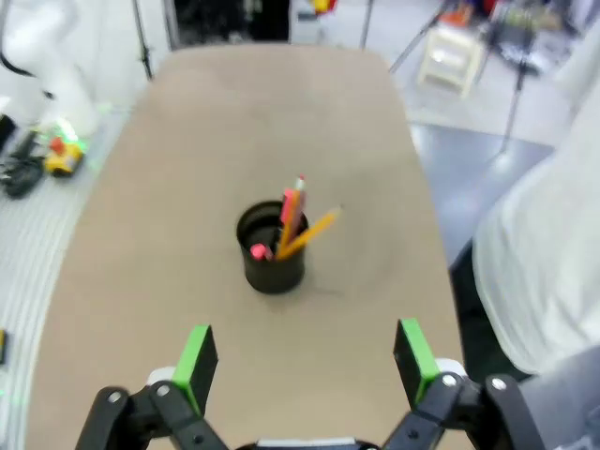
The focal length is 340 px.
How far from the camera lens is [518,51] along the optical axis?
2940mm

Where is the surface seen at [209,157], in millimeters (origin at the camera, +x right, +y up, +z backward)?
(-161, 137, -583)

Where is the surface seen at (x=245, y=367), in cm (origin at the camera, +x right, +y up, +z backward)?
(-6.6, -16.2, -38.8)

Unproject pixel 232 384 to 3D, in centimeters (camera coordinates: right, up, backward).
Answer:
(-8.1, -18.0, -37.6)

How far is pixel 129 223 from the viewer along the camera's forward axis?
49.8 cm

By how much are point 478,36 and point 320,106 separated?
2.728 metres

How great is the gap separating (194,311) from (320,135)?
38.9 centimetres

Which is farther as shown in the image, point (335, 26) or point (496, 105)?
point (335, 26)

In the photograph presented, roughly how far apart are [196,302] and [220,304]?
0.109 ft

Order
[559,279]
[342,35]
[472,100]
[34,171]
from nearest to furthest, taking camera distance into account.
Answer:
1. [559,279]
2. [34,171]
3. [472,100]
4. [342,35]

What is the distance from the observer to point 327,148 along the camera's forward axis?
602 mm

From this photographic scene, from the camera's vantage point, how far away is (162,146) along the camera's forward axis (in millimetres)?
596

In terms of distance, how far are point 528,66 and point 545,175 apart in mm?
3806

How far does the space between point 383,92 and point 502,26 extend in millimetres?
2901

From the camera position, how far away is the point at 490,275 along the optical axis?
54.8 cm

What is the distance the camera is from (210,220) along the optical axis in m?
0.506

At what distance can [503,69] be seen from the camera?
2857mm

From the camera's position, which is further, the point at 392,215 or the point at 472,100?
the point at 472,100

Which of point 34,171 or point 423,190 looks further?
point 34,171

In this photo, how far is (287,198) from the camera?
15.30 inches

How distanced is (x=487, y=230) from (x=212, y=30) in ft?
9.436

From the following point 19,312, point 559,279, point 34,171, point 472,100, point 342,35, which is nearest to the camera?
point 559,279

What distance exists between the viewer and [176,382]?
0.099m
